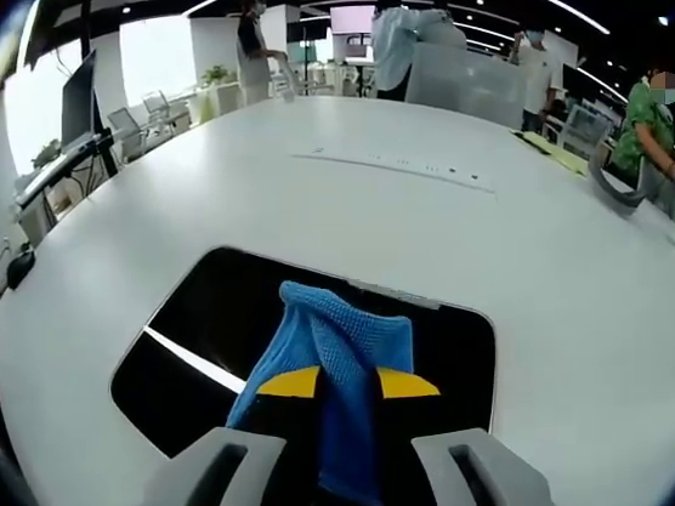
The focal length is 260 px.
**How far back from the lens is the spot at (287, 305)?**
Its depth is about 13.2 centimetres.

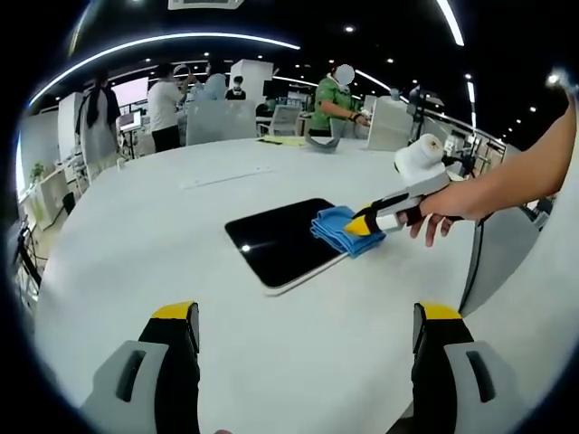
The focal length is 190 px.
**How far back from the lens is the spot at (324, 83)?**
Its depth is about 134.9 centimetres.

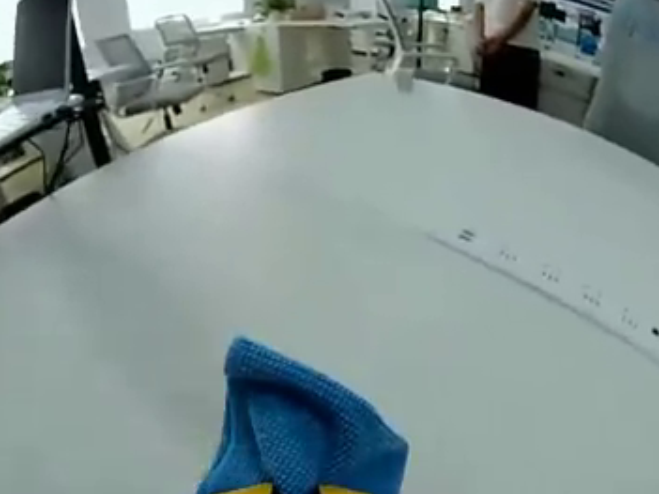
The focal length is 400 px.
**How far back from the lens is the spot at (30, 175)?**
Its depth is about 266.0 centimetres.

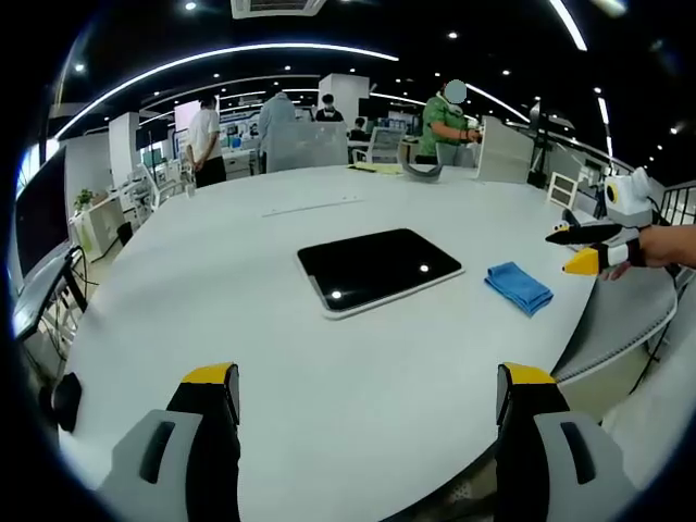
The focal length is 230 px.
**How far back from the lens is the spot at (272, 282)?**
Its depth is about 30.6 centimetres.

